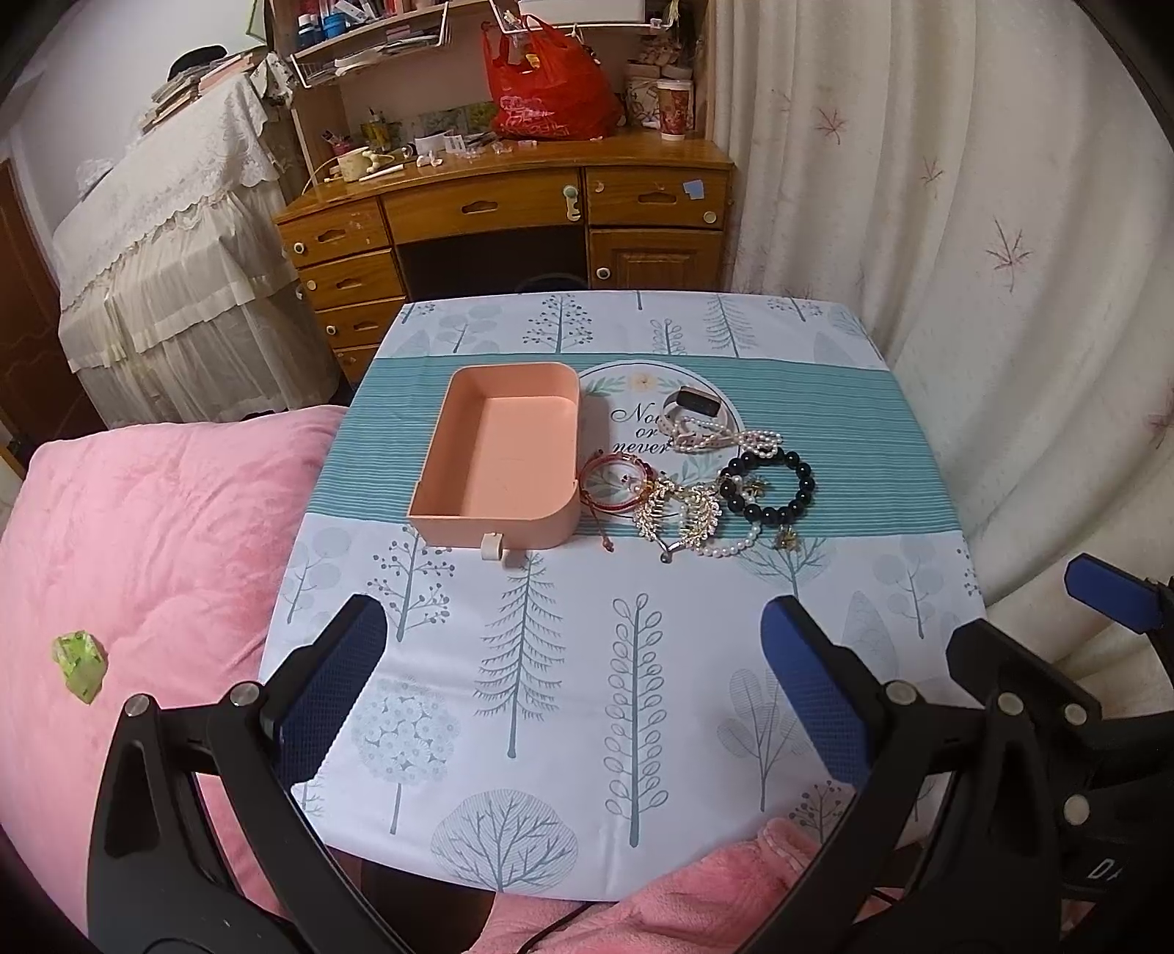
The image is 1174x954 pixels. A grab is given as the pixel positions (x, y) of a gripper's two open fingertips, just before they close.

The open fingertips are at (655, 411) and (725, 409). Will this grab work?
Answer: Yes

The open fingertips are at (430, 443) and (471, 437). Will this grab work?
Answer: Yes

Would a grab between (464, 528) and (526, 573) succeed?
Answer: No

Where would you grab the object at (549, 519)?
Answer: [[489, 590], [498, 514]]

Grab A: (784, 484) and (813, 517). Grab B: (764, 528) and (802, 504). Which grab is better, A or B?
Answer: A

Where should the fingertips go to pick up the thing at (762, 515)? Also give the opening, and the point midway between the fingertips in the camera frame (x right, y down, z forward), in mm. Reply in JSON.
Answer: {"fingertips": [[714, 458], [759, 483]], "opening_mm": 48, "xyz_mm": [148, 9, 396]}

